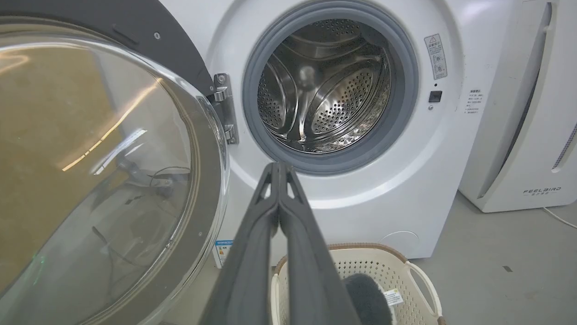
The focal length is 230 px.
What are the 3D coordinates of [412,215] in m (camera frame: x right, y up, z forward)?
(0.302, -0.129, 0.551)

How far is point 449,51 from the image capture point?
39.1 centimetres

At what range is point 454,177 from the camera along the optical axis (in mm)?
501

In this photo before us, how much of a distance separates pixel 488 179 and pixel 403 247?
44.7 centimetres

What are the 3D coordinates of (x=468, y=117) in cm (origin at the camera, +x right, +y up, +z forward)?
(35.4, 8.7, 43.3)

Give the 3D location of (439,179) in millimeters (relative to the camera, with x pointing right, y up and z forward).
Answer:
(337, -39, 502)

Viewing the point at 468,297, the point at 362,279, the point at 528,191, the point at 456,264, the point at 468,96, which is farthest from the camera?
the point at 528,191

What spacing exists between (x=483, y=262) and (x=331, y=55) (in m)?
0.765

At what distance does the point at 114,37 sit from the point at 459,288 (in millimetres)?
857

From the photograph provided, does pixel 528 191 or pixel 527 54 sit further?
pixel 528 191

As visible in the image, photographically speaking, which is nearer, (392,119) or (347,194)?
(392,119)

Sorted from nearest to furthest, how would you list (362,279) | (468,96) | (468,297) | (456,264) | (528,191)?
(468,96) → (362,279) → (468,297) → (456,264) → (528,191)

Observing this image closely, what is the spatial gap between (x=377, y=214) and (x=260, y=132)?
1.115 ft

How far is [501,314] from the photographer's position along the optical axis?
514 mm

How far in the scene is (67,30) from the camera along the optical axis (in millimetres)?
183

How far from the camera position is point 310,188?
52.4 centimetres

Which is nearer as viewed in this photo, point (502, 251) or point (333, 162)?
point (333, 162)

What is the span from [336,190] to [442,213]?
0.905 feet

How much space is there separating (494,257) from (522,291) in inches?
4.31

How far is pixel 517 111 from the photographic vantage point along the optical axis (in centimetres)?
63.3

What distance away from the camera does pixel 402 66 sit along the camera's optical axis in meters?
0.405

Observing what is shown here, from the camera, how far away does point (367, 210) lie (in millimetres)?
539

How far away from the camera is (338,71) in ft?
2.430
